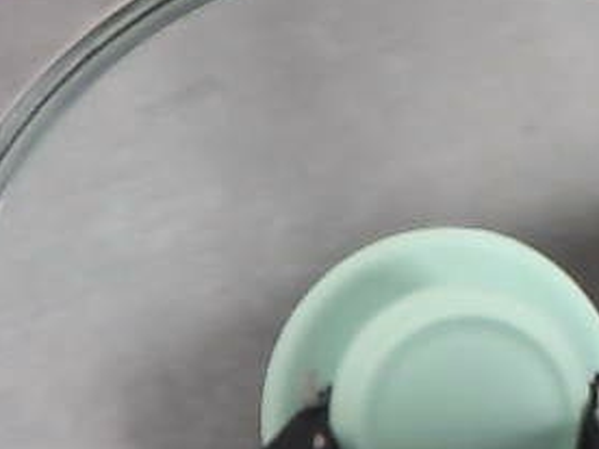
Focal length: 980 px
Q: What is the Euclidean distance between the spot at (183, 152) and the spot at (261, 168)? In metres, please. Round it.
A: ~0.03 meters
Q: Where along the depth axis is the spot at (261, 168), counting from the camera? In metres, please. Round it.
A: ~0.37 meters
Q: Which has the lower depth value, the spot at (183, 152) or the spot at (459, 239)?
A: the spot at (459, 239)
